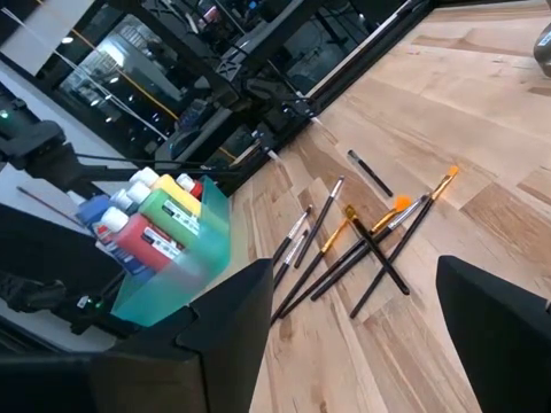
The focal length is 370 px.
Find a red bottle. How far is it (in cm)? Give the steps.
Position in the image: (139, 236)
Opposite edges: (105, 211), (170, 261)
Span in pixels = sqrt((170 - 105)**2 + (261 - 211)**2) = 82 px
Actual span ~ 11.1 cm
Distance from the camera = focal length * actual span / span in pixels = 370 * 11.1 / 82 = 50.1 cm
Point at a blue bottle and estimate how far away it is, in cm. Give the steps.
Position in the image: (93, 208)
Opposite edges: (88, 200), (137, 279)
Span in pixels = sqrt((137 - 88)**2 + (279 - 200)**2) = 93 px
Actual span ~ 12.9 cm
Distance from the camera = focal length * actual span / span in pixels = 370 * 12.9 / 93 = 51.3 cm
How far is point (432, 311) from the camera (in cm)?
27.1
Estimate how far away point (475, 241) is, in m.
0.287
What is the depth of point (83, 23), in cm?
328.4
